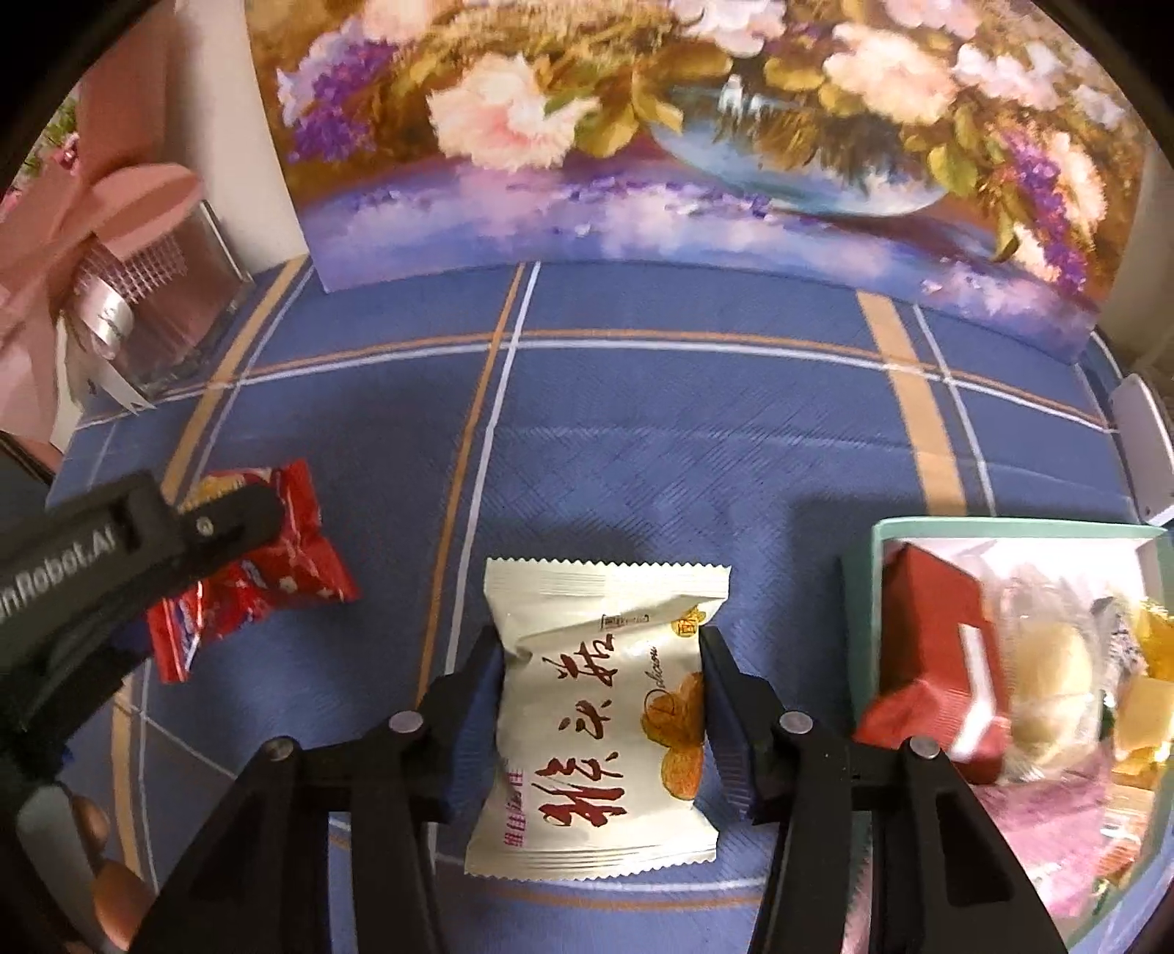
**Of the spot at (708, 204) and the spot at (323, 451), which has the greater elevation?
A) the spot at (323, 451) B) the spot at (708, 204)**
B) the spot at (708, 204)

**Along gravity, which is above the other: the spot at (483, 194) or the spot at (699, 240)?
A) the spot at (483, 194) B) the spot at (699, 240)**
A) the spot at (483, 194)

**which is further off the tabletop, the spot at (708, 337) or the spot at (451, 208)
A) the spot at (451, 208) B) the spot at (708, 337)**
A) the spot at (451, 208)

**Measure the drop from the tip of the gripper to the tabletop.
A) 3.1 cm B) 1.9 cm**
B) 1.9 cm

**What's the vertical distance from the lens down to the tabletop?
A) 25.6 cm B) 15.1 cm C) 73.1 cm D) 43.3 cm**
B) 15.1 cm

